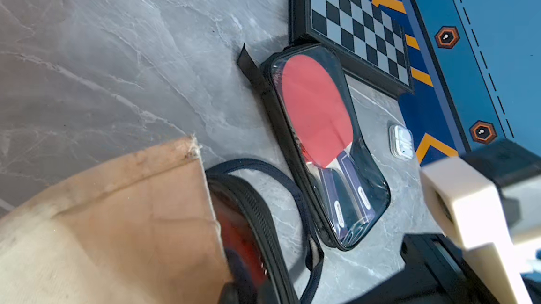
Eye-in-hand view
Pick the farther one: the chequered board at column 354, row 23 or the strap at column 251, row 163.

The chequered board.

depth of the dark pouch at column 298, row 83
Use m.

0.46 m.

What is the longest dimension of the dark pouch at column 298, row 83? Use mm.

285 mm.

